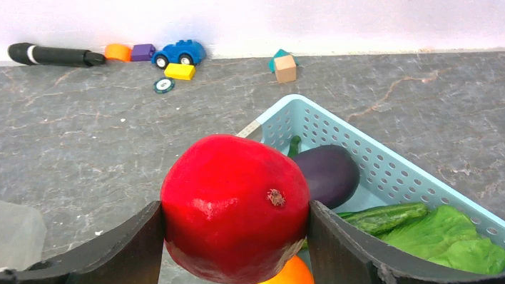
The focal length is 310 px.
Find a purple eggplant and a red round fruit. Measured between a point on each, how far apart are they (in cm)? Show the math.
Purple eggplant: at (329, 175), depth: about 33.4 cm
Red round fruit: at (232, 182), depth: about 12.1 cm
Gap across the image: about 9.9 cm
Depth gap = 33.4 - 12.1 = 21.3 cm
Straight-line distance = sqrt(gap across the image^2 + depth gap^2) = sqrt(9.9^2 + 21.3^2) = 23.5 cm
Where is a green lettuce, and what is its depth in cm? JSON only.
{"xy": [453, 242], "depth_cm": 25.4}
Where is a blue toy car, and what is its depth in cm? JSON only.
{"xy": [179, 51], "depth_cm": 55.9}
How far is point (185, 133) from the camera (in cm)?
49.1
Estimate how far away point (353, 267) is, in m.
0.09
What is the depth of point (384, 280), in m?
0.07
